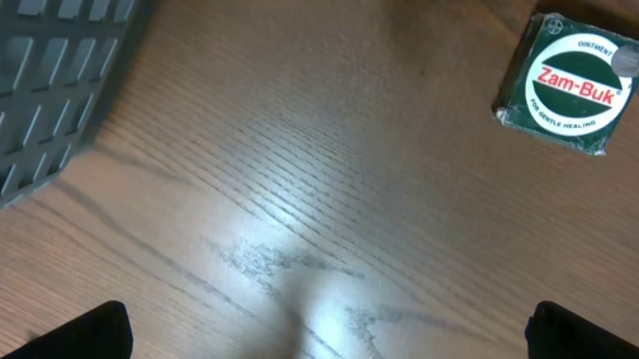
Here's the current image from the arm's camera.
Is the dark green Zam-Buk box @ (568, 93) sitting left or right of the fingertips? right
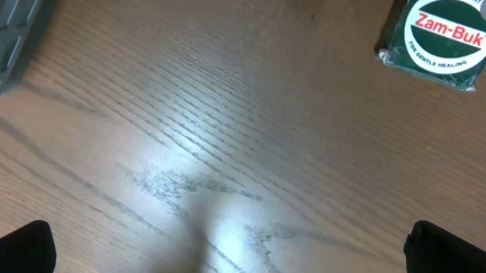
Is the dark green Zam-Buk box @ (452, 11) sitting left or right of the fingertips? right
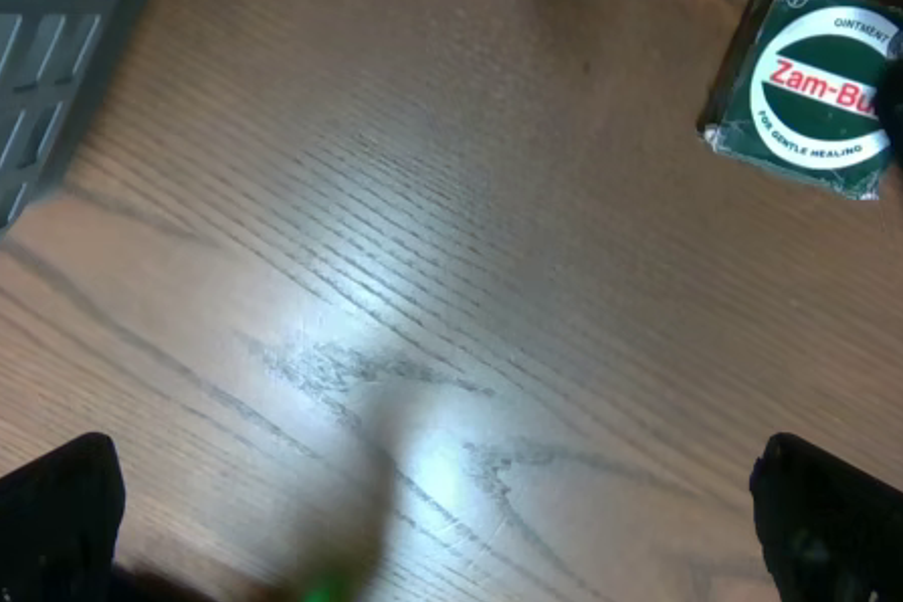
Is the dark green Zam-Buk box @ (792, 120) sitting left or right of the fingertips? right
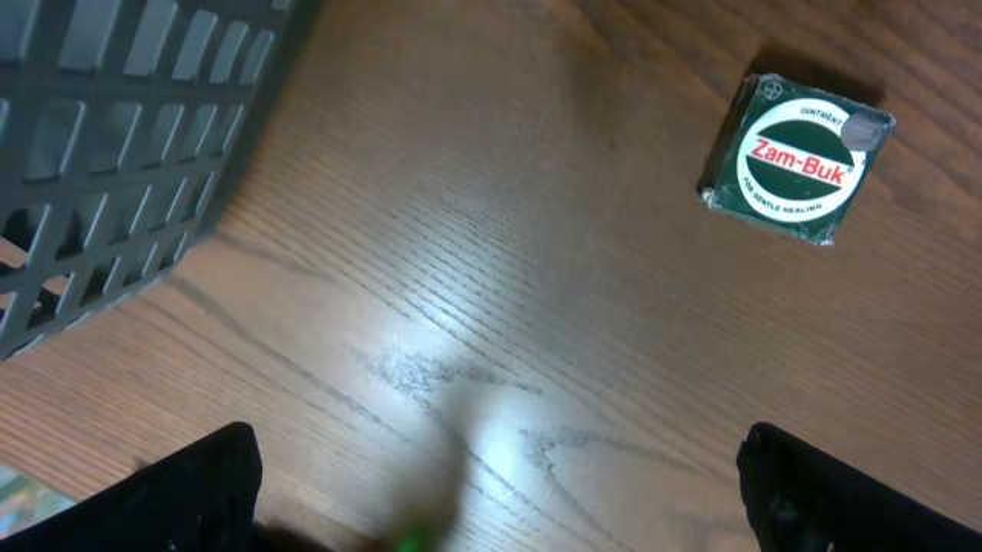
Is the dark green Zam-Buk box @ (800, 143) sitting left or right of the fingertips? right
